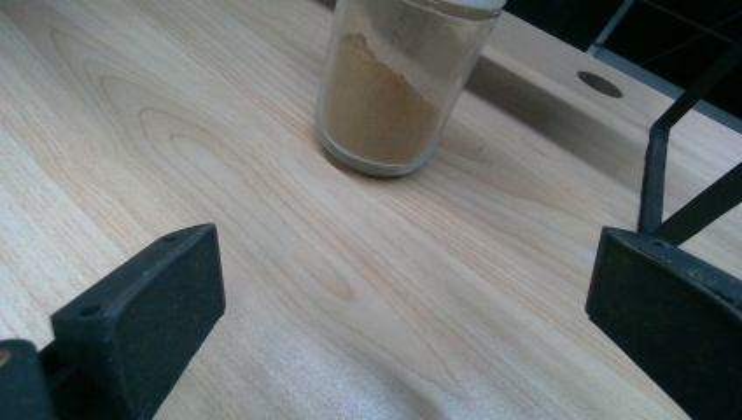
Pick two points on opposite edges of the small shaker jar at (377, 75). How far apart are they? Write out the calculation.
Real size ≈ 4.3 cm
Endpoints: (326, 65), (459, 91)
Size in the image = √((459 − 326)² + (91 − 65)²) = 136 px
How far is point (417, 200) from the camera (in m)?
0.14
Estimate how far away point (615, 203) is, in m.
0.18
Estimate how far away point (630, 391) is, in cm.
10.7
